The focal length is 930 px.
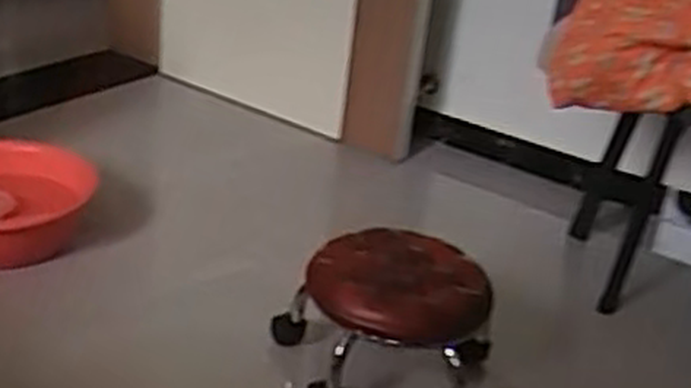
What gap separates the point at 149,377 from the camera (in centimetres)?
166.1

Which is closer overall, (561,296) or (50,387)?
(50,387)

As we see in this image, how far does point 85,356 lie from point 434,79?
110.3cm

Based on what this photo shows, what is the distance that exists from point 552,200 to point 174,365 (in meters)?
0.95

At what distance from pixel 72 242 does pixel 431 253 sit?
0.75 m

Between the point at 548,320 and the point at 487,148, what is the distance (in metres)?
0.62

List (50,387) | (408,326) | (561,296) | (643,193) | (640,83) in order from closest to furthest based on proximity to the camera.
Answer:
(408,326), (640,83), (50,387), (561,296), (643,193)

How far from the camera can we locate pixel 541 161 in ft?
7.34

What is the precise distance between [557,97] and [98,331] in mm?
917

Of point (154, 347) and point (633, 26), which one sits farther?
point (154, 347)

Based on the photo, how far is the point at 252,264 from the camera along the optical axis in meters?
1.65

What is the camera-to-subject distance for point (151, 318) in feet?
5.62

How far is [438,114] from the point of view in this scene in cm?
238.8

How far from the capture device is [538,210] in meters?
2.15

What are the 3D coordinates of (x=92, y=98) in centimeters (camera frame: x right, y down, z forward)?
(-73.8, -27.9, 266.2)

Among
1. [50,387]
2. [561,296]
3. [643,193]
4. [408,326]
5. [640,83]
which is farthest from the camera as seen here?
[643,193]

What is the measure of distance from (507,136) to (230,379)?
1006mm

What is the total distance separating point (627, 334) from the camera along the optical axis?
1.74 meters

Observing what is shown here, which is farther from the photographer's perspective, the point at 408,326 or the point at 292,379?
the point at 292,379

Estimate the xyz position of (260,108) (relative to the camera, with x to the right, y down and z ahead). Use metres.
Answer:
(-0.239, -0.240, 2.613)

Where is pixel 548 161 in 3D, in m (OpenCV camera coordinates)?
(0.461, -0.076, 2.224)

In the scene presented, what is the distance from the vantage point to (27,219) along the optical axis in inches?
70.93

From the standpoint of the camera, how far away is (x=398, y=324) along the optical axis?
133.6 centimetres
